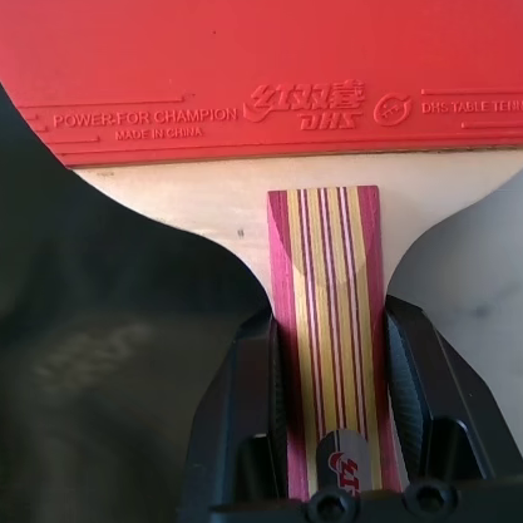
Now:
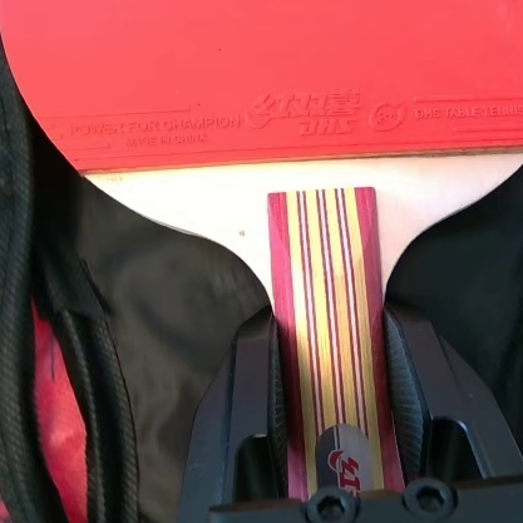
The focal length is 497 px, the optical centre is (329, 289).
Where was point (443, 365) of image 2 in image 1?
on the gripper
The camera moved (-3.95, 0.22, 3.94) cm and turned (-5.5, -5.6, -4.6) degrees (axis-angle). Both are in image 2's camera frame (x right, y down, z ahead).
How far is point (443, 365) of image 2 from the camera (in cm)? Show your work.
Match in image 1: it moves with the camera, so can't triangulate
Depth by eye ≈ 9.3 cm
